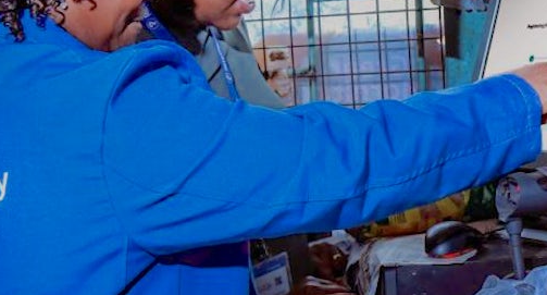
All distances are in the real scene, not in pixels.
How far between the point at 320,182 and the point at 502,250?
0.84 m

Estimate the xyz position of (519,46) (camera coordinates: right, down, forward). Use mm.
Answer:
(445, -185, 1785)

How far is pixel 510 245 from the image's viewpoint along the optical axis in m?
1.59

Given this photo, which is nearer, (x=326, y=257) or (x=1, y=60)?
(x=1, y=60)

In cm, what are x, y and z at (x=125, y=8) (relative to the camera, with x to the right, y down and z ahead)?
(-17, -16, 107)

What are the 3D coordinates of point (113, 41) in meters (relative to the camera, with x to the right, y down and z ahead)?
(-0.19, -0.12, 1.11)

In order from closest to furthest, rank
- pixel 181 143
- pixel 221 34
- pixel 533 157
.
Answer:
pixel 181 143, pixel 533 157, pixel 221 34

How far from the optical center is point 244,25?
7.42 ft

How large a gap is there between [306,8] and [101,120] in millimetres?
2080

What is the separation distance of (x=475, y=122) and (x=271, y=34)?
2316 mm

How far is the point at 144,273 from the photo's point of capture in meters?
1.01

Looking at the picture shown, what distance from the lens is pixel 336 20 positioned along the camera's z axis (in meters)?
4.18

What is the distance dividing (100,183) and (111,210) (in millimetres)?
31

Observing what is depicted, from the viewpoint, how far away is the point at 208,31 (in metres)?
1.88

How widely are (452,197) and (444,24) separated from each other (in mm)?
519

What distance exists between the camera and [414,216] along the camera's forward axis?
6.48ft

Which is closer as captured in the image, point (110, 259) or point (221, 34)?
point (110, 259)

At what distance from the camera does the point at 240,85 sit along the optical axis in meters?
2.04

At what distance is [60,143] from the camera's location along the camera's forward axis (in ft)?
3.05

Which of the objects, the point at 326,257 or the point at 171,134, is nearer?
the point at 171,134

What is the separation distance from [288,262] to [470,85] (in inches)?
31.8

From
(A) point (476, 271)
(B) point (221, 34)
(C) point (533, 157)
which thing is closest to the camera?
(C) point (533, 157)

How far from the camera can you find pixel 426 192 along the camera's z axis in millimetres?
997
